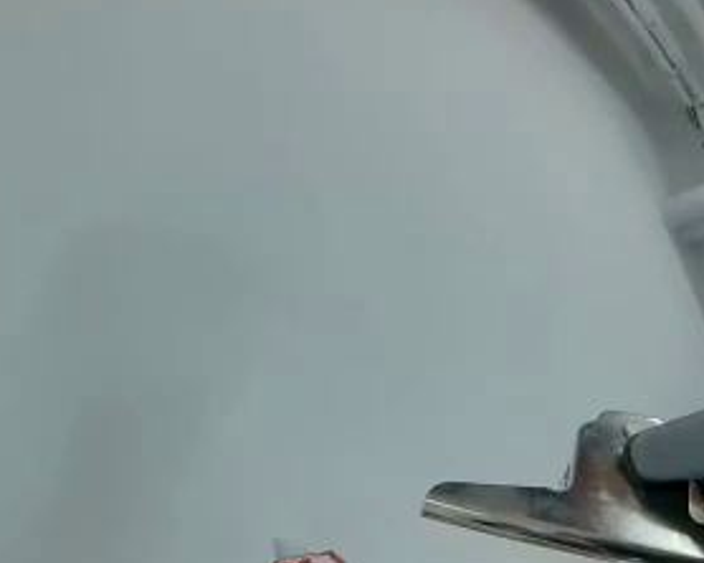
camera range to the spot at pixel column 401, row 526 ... 42.0 centimeters
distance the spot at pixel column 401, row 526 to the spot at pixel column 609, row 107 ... 195.2 centimeters
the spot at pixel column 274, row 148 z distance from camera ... 54.5 centimeters
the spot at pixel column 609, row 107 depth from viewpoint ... 156.1 centimeters
